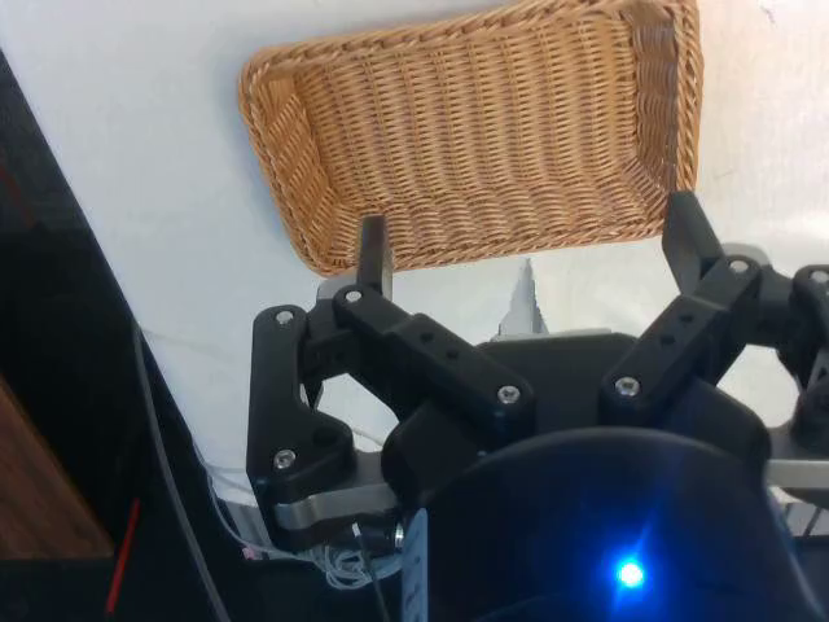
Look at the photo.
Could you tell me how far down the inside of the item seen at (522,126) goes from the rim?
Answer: 5.3 centimetres.
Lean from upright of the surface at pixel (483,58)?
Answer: 87 deg.
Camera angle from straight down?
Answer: 45 deg.
